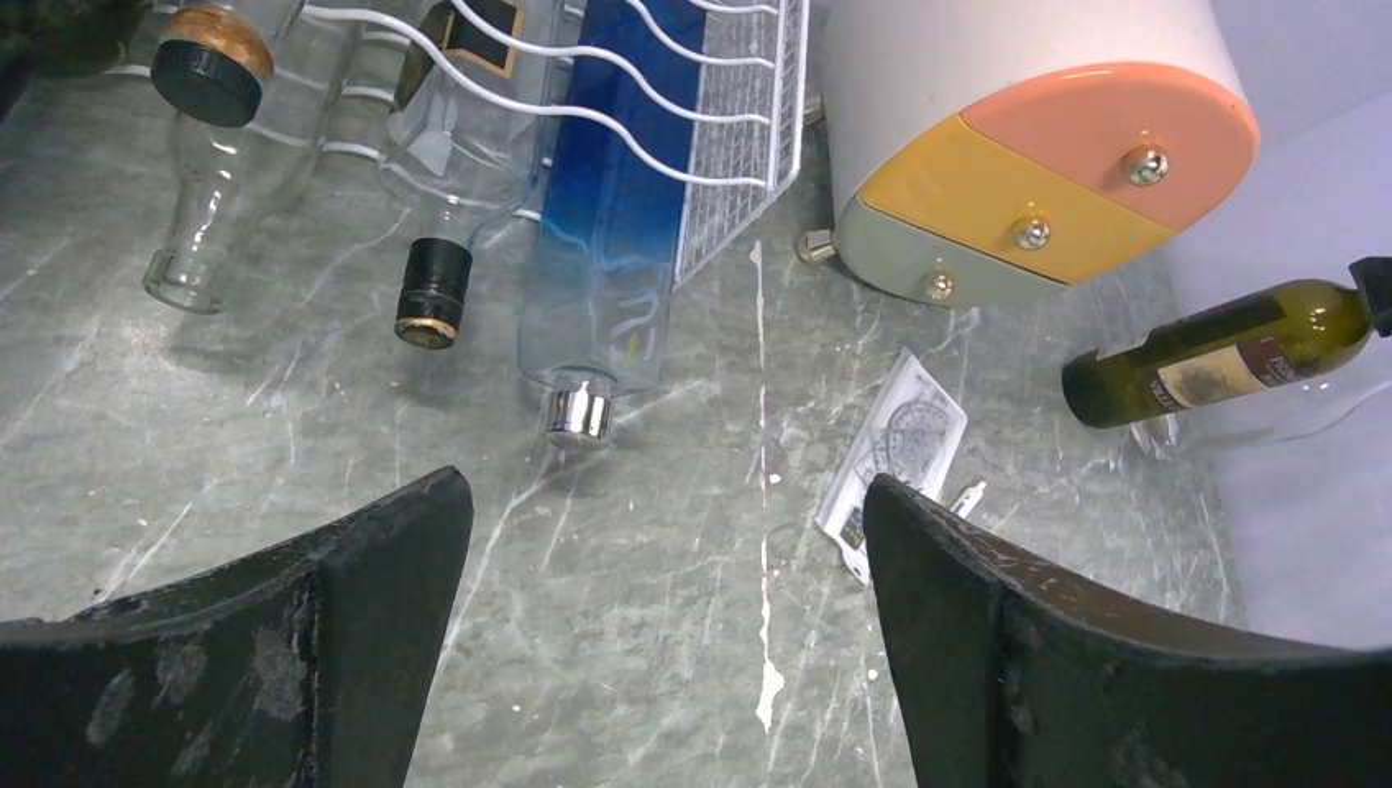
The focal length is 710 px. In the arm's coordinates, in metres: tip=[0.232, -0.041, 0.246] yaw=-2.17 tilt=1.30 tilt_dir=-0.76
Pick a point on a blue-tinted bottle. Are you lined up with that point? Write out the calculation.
Blue-tinted bottle: at (608, 247)
Where the gripper would land if it went straight down: (433, 584)
Gap right in the picture ~ 0.056 m
Gap up in the picture ~ 0.177 m
Picture right, in the arm's axes = (cos(yaw), sin(yaw)) = (cos(-2.17), sin(-2.17)) = (-0.564, -0.826)
Picture up, in the arm's axes = (-sin(yaw), cos(yaw)) = (0.826, -0.564)
Move = gap right * picture right + gap up * picture up = 0.056 * (-0.564, -0.826) + 0.177 * (0.826, -0.564) = (0.115, -0.146) m
Target = tip + move = (0.232, -0.041) + (0.115, -0.146) = (0.347, -0.187) m
Distance to move = sqrt(0.115**2 + (-0.146)**2) = 0.186 m
Lined up (within 0.02 m)? 0.186 >= 0.02, so no
